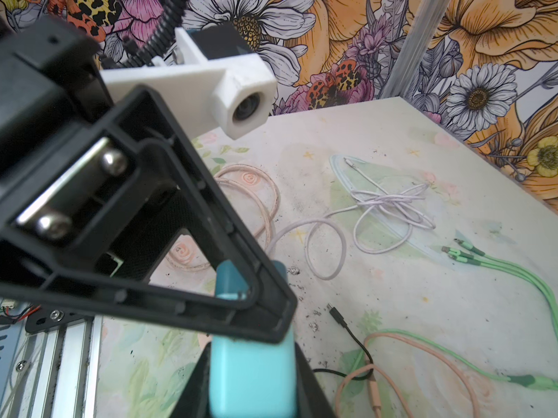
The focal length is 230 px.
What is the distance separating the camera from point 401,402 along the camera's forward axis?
244 mm

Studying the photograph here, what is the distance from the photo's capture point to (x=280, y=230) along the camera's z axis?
36.3 centimetres

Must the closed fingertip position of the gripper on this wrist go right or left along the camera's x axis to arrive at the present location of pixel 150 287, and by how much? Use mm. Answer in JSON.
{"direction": "left", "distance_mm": 23}

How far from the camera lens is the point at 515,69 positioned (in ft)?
1.659

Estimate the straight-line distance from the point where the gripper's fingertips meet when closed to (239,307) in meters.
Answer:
0.036

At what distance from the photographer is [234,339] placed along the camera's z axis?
70 mm

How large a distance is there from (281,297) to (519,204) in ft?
1.824

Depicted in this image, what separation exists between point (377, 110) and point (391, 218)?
33.4 centimetres

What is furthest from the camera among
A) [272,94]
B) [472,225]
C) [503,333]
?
[472,225]

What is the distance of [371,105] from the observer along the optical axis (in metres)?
0.636

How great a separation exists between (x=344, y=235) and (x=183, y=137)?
12.92 inches

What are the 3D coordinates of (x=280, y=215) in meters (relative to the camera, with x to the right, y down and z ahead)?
(0.000, 0.011, 0.380)

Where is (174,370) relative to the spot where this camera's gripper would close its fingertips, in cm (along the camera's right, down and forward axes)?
(-10.0, 10.8, 14.1)

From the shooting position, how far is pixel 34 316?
0.236 meters

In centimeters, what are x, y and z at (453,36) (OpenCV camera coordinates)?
(38.1, -35.6, 59.1)

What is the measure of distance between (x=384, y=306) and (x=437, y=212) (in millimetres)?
204

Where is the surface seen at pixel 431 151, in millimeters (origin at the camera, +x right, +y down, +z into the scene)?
(310, -109, 531)

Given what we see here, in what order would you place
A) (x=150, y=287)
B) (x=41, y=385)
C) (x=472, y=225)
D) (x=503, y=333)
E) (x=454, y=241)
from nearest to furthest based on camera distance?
(x=150, y=287)
(x=41, y=385)
(x=503, y=333)
(x=454, y=241)
(x=472, y=225)

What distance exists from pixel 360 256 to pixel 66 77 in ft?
1.152

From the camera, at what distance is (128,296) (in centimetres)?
5.7

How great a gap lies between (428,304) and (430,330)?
31 mm

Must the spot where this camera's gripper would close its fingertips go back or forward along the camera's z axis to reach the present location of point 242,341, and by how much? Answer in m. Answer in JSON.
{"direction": "back", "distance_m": 0.020}

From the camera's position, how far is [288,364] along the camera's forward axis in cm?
7.0

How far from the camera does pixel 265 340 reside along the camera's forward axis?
2.70 inches

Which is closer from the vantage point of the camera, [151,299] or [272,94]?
[151,299]

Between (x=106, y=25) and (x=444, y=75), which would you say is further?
(x=444, y=75)

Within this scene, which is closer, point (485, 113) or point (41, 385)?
point (41, 385)
